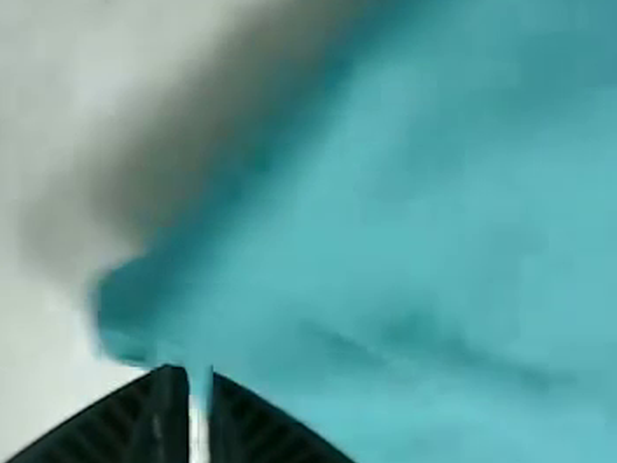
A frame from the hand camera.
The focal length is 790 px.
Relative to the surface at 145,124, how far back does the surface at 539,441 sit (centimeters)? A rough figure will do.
approx. 3 cm
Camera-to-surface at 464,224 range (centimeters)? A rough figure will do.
approx. 18 cm
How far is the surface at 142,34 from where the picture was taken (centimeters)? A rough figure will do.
approx. 16 cm
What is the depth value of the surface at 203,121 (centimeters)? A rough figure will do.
approx. 17 cm
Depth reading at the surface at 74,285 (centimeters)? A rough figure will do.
approx. 18 cm
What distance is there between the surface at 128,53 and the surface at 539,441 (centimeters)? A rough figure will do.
approx. 14 cm
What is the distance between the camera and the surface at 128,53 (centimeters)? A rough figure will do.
approx. 17 cm
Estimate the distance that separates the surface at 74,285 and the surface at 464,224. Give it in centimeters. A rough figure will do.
approx. 9 cm
